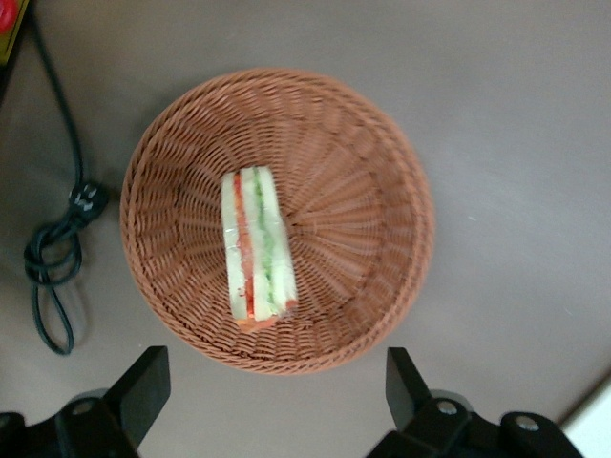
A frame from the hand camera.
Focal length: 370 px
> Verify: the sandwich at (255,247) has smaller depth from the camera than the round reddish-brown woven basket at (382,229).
Yes
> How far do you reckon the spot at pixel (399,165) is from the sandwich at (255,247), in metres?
0.144
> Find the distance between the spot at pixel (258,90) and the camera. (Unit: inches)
12.7
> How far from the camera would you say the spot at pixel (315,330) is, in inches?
15.7
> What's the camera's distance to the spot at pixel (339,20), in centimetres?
34.2
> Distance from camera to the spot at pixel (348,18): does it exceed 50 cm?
No
